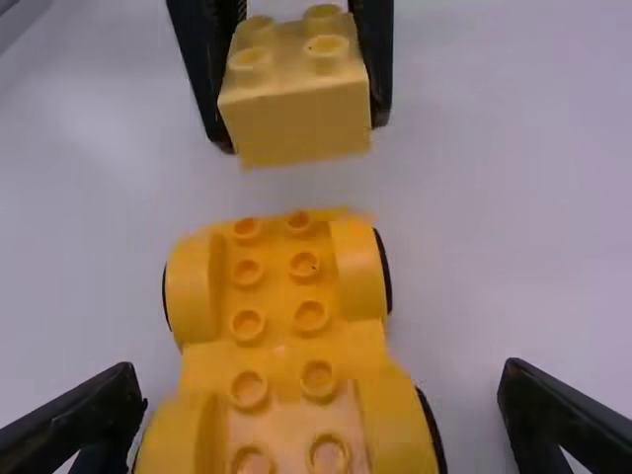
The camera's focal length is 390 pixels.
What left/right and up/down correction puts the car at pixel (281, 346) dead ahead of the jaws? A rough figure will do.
1 cm to the left, 1 cm up

